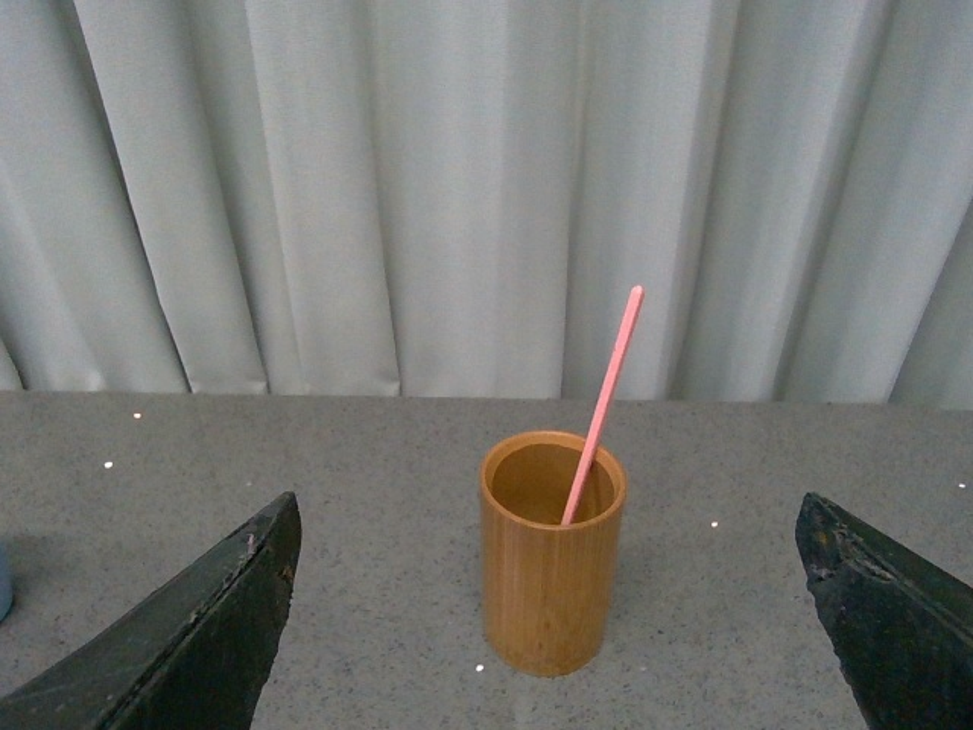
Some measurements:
How wide does the holder measure?
1. 0.074 m
2. 0.144 m
Answer: 1
Could you tell me how long the holder is in the real world?
1. 0.149 m
2. 1.075 m
3. 0.288 m
4. 0.556 m
Answer: 1
